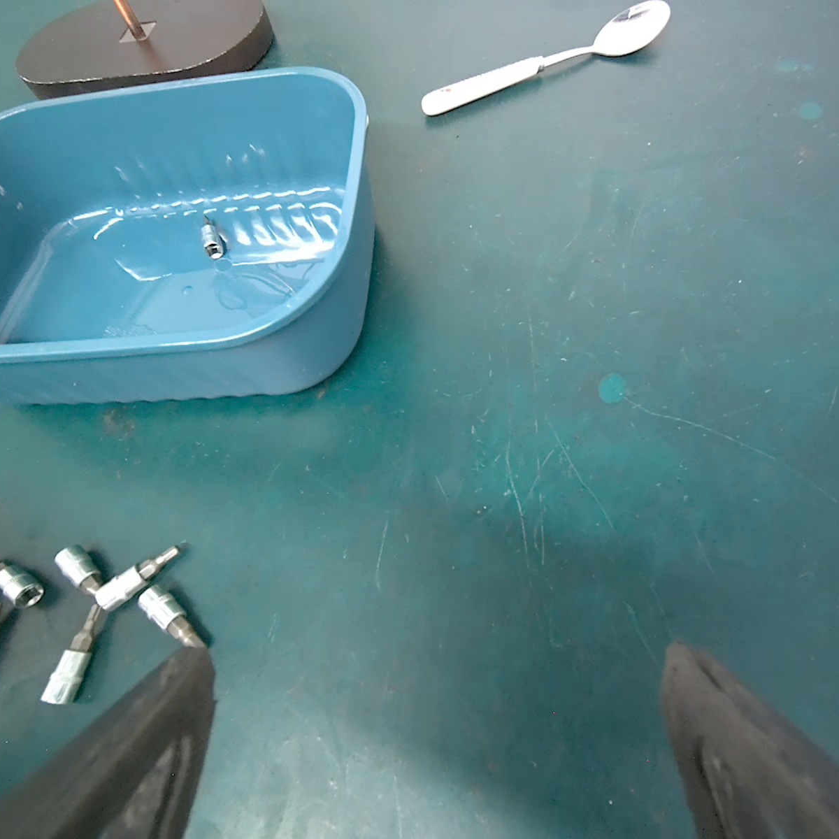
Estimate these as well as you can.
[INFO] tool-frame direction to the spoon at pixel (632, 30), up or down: up
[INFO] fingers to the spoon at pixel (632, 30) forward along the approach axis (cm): 36.2
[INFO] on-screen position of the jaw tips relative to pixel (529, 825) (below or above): above
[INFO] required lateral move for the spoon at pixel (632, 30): right
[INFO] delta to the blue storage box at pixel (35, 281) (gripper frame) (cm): left 25.7 / up 2.4 / forward 24.2
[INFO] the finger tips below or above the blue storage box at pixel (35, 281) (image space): below
